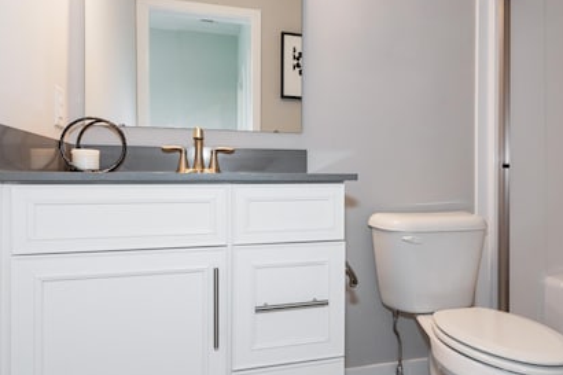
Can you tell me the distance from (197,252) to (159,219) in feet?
0.39

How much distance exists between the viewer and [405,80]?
1791 mm

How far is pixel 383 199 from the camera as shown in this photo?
5.80 feet

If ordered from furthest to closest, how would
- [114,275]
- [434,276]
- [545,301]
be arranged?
[545,301]
[434,276]
[114,275]

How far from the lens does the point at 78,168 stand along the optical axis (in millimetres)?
1334

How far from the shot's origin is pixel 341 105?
68.5 inches

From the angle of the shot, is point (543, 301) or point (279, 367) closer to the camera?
point (279, 367)

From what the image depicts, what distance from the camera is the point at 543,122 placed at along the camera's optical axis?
75.6 inches

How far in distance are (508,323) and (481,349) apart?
0.24 metres

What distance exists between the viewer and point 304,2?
5.55 feet

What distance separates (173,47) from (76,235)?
867mm

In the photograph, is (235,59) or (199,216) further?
(235,59)

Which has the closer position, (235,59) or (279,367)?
(279,367)

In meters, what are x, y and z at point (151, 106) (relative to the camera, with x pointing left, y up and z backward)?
(0.46, 0.30, -1.61)

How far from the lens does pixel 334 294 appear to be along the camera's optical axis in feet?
3.71

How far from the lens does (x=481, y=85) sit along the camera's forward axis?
1859 mm

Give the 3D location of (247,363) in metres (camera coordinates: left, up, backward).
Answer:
(0.08, -0.44, -1.08)

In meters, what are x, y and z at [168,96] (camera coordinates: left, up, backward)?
(0.41, 0.33, -1.61)

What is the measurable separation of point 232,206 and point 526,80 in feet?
5.32

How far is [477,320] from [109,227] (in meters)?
1.10

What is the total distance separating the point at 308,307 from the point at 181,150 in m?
0.69

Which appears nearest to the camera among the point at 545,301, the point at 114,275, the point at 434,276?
the point at 114,275

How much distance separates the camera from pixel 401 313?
1.80 meters
